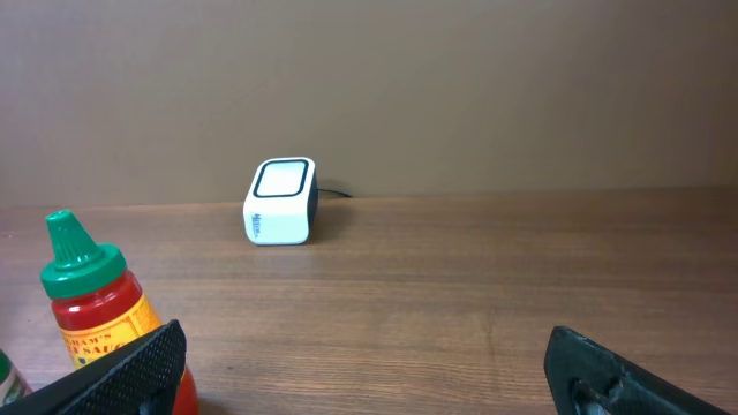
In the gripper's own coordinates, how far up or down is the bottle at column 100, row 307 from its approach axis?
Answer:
down by 7.0 cm
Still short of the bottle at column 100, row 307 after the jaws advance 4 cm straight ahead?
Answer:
yes
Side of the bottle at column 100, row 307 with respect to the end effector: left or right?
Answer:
left
